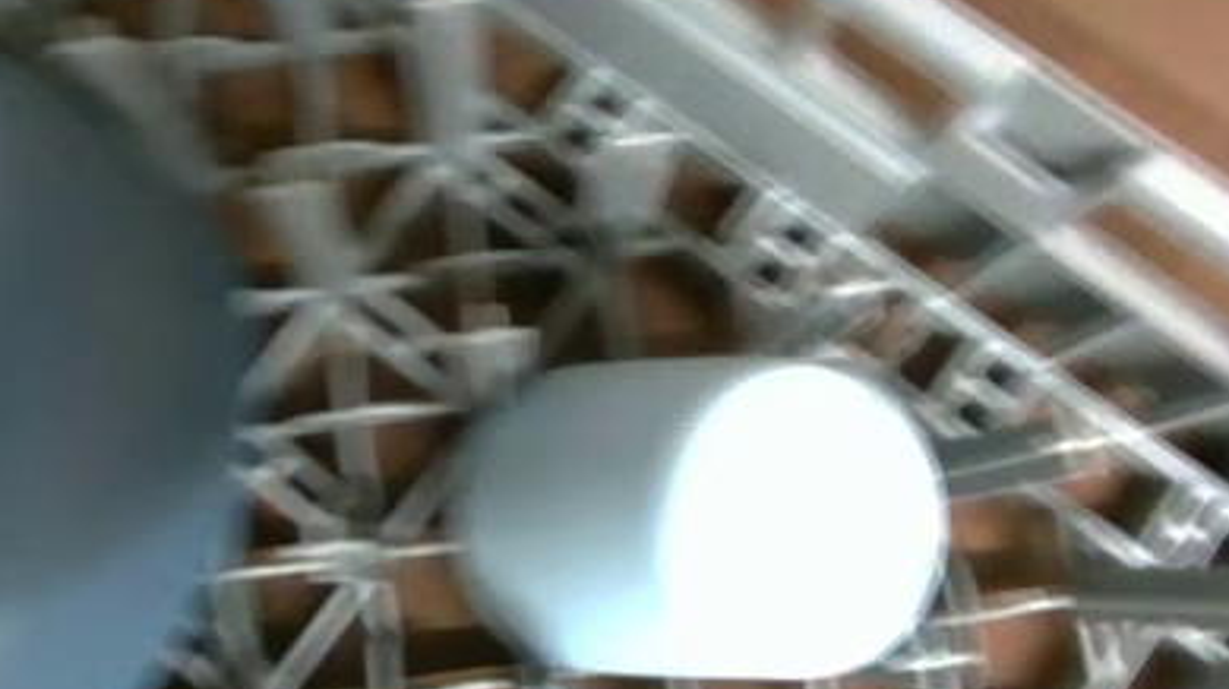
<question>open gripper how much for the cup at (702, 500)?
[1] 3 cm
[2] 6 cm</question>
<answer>2</answer>
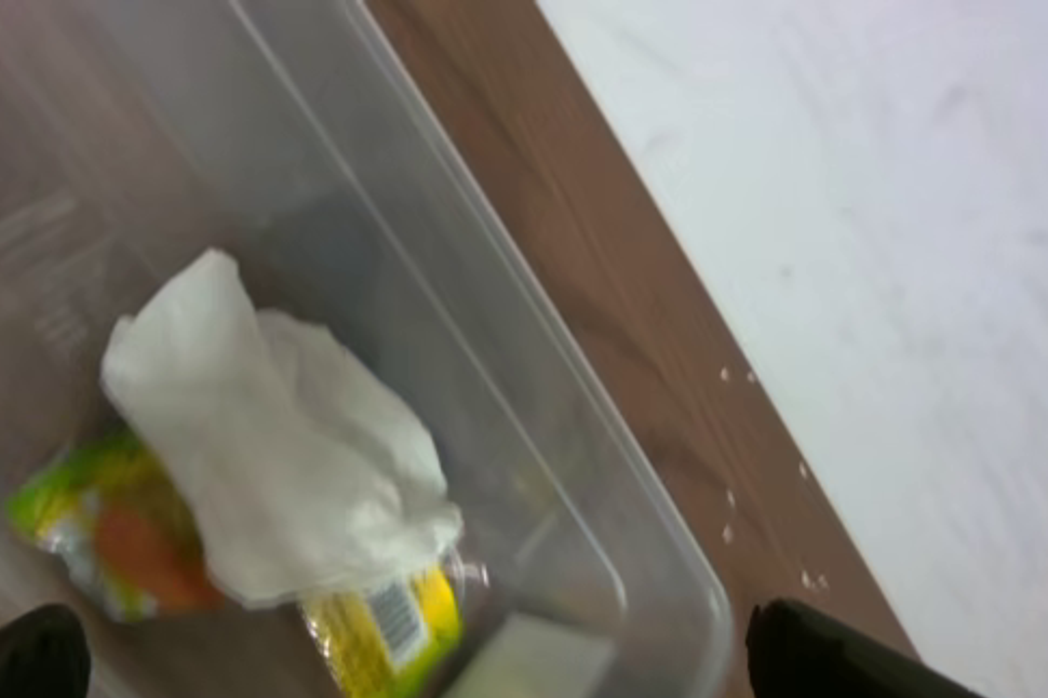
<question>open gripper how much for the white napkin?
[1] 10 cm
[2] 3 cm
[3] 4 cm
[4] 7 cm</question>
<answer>4</answer>
